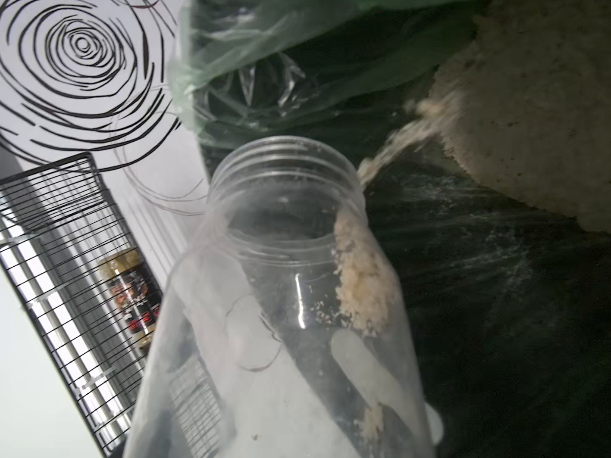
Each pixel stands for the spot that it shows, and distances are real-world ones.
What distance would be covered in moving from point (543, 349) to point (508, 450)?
1.78 inches

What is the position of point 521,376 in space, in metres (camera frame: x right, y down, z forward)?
(0.090, 0.059, 0.134)

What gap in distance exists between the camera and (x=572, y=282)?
0.524 feet

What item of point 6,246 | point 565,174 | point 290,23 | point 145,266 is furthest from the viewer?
point 6,246

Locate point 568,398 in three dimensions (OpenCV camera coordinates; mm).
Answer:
(101, 62, 125)

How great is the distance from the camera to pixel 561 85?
160 mm

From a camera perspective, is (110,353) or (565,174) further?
(110,353)

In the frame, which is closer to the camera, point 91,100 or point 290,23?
point 290,23

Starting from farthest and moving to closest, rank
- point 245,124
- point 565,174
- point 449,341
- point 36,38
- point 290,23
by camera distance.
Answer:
point 36,38 → point 565,174 → point 449,341 → point 245,124 → point 290,23

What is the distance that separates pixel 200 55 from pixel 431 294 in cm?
14.4

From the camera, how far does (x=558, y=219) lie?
18.7cm

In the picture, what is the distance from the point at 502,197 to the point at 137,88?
45.1cm

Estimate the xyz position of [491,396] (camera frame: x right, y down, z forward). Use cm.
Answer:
(7.7, 6.6, 13.2)

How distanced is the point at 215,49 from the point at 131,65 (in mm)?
419

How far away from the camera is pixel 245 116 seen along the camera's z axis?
0.357 feet

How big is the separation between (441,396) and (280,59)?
0.14m

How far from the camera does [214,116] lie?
106mm

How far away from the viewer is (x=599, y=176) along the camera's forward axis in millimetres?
174

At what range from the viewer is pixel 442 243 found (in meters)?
0.16

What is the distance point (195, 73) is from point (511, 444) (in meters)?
0.17

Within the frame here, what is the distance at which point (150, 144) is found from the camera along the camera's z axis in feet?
1.30

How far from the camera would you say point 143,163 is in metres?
0.39

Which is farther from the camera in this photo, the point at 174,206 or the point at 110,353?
the point at 174,206
